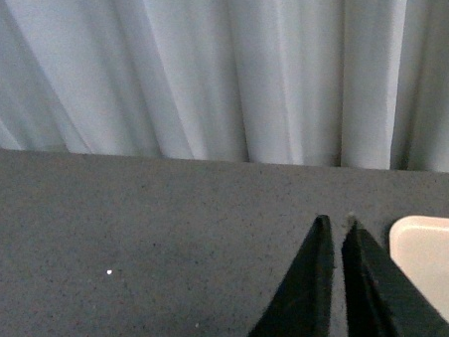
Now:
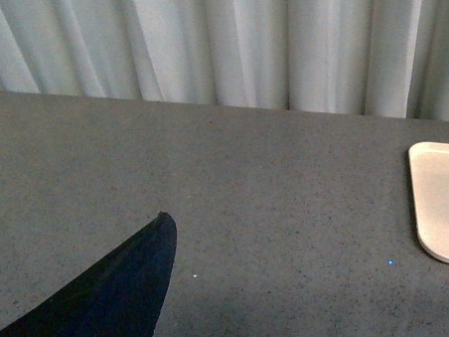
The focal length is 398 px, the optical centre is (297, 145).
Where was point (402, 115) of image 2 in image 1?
[386, 166]
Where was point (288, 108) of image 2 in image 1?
[246, 158]
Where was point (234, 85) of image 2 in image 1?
[174, 136]
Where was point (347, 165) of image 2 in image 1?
hidden
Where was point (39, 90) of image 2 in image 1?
out of view
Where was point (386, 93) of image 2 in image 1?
[365, 142]
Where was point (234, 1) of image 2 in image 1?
[158, 36]
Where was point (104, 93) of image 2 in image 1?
[21, 146]
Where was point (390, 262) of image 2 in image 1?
out of view
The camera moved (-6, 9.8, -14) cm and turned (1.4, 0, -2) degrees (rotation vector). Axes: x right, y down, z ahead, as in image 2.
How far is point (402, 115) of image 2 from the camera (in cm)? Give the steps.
In image 1: (386, 166)
Lens distortion: small
Corrected for the turn = (386, 166) rotated by (-1.4, 0, 2) degrees = (385, 179)
Shift in y = 179 − 115 = 64 px
Pixels from centre = 179 − 145 = 34 px
Depth = (focal length × move down − pixels from centre × move ahead) / shift = (398 × 9.8 − 34 × (-14)) / 64 = (3900.4 − (-476)) / 64 = 4376.4 / 64 = 68.4 cm
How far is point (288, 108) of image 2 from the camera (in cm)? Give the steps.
In image 1: (246, 158)
Lens distortion: small
Corrected for the turn = (246, 158) rotated by (-1.4, 0, 2) degrees = (245, 166)
Shift in y = 166 − 108 = 58 px
Pixels from centre = 166 − 145 = 21 px
Depth = (focal length × move down − pixels from centre × move ahead) / shift = (398 × 9.8 − 21 × (-14)) / 58 = (3900.4 − (-294)) / 58 = 4194.4 / 58 = 72.3 cm
